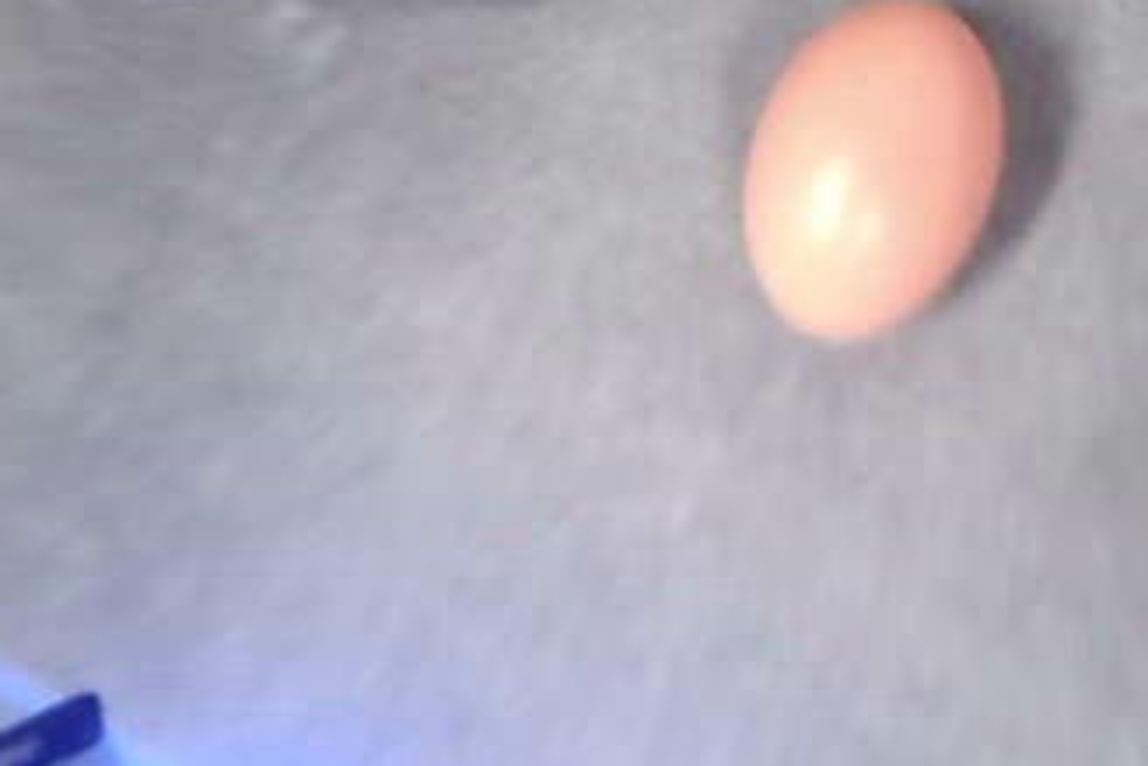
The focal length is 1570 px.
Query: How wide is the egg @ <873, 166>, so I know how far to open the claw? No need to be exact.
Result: 4 centimeters
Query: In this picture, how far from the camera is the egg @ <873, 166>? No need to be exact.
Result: 26 centimeters
